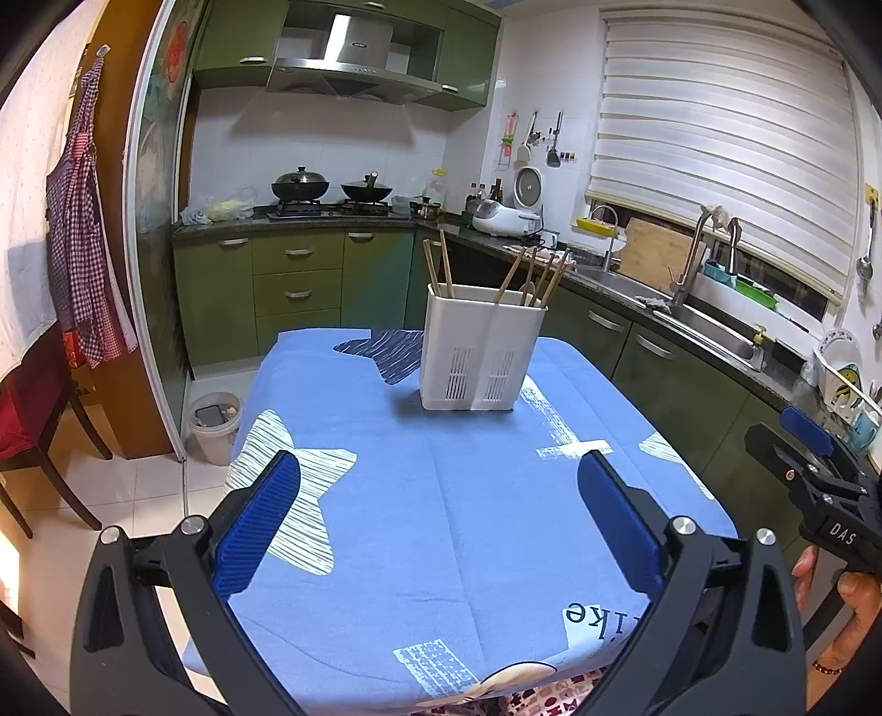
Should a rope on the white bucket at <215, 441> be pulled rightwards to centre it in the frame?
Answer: yes
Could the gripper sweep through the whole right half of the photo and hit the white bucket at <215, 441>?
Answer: no
